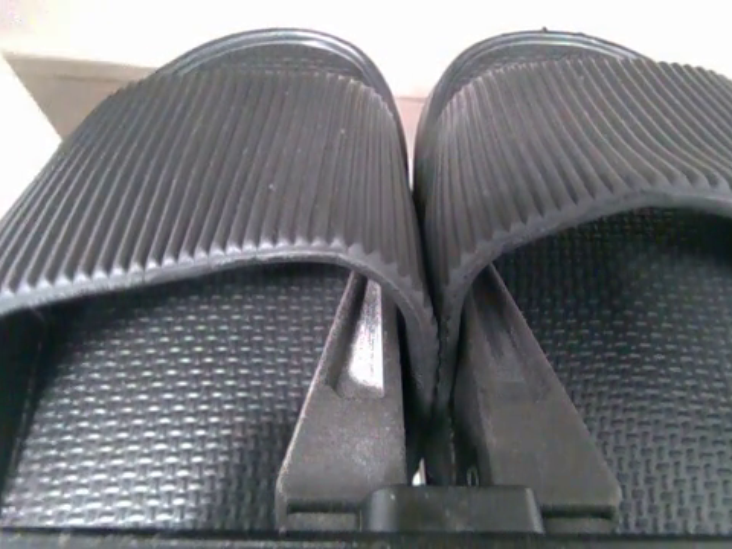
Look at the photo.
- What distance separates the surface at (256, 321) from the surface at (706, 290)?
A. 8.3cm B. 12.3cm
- B
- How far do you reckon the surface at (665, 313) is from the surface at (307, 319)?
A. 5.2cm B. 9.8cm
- B
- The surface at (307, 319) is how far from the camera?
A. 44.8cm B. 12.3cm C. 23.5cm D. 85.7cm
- B
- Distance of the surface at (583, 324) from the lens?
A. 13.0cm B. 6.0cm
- A
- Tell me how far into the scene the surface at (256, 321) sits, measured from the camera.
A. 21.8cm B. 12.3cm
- B
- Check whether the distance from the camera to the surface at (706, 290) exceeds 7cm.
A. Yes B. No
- A
